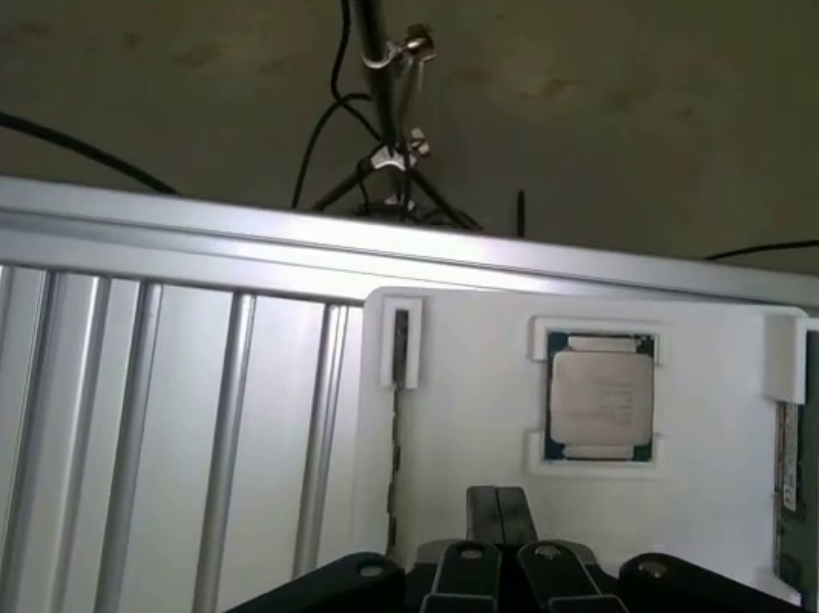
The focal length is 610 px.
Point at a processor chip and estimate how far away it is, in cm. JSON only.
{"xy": [601, 374], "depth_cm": 24.4}
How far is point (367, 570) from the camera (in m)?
0.100
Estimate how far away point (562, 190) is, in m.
1.126
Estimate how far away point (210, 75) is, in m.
1.107
